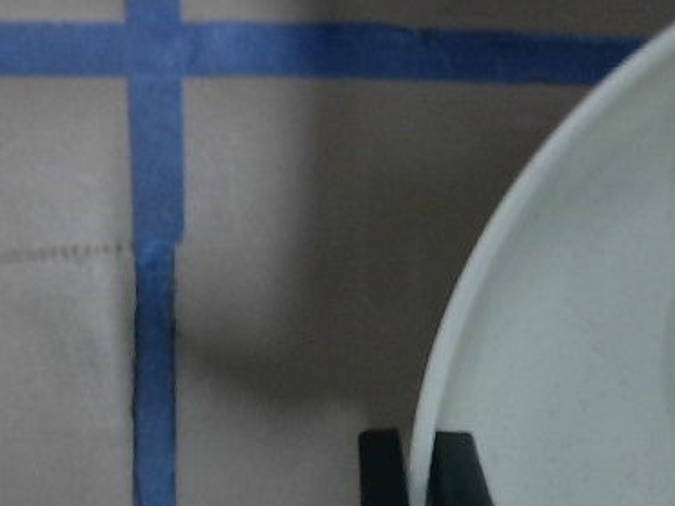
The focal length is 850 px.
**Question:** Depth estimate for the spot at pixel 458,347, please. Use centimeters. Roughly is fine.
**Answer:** 15 centimeters

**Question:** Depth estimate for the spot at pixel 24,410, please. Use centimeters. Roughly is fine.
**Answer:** 18 centimeters

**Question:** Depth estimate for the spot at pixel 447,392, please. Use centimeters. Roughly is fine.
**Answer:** 16 centimeters

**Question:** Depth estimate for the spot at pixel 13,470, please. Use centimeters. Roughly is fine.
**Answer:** 18 centimeters

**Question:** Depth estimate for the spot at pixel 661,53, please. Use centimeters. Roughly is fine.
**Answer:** 15 centimeters

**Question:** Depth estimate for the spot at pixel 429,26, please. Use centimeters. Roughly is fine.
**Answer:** 17 centimeters

